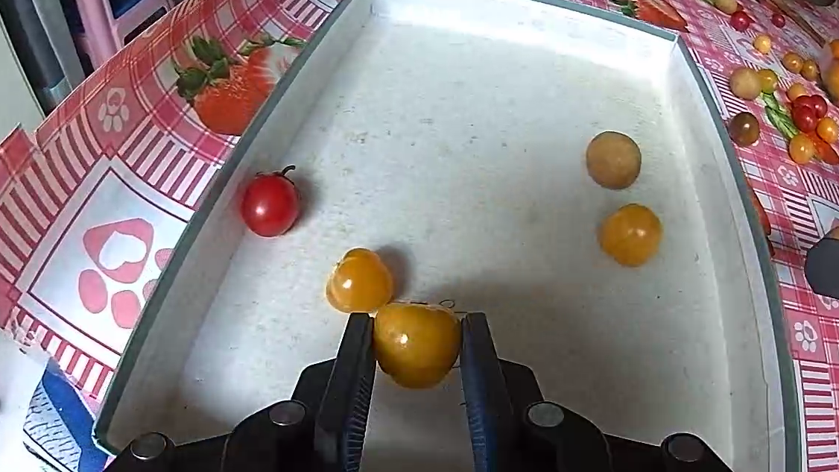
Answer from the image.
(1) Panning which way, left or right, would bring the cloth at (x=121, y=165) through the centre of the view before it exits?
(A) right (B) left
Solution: (B)
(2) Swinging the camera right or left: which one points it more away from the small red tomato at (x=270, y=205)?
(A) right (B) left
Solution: (A)
